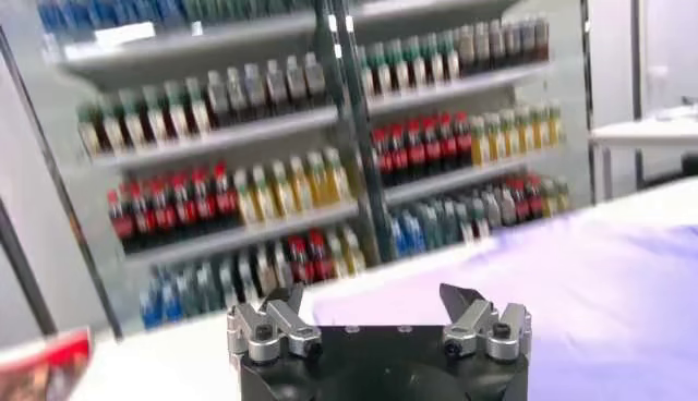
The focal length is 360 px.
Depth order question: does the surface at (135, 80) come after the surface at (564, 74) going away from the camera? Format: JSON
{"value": false}

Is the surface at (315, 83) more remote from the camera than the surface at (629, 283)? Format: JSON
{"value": true}

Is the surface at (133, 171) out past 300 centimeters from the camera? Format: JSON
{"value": false}

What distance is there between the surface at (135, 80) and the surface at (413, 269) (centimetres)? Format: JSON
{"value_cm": 114.1}

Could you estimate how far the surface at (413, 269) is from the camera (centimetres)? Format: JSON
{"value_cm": 49.2}

